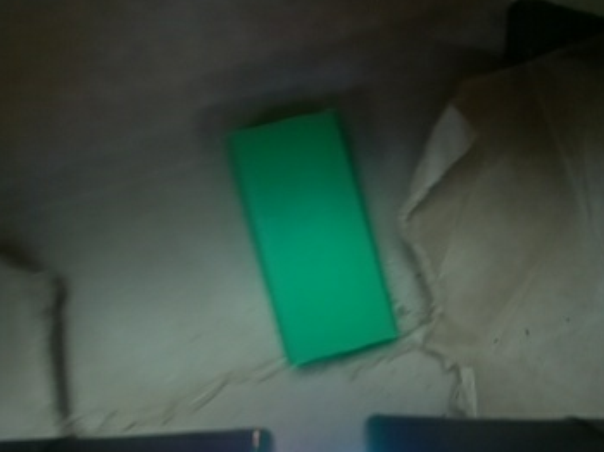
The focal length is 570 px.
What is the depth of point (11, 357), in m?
0.145
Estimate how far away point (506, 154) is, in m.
0.162
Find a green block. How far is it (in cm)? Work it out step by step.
Position in the image: (292, 164)
Endpoints: (279, 122), (345, 351)
Apparent size = sqrt((345 - 279)**2 + (351 - 122)**2) = 238 px
Physical size ~ 6.5 cm
Distance = focal length * physical size / apparent size = 570 * 6.5 / 238 = 15.6 cm
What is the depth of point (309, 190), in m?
0.157
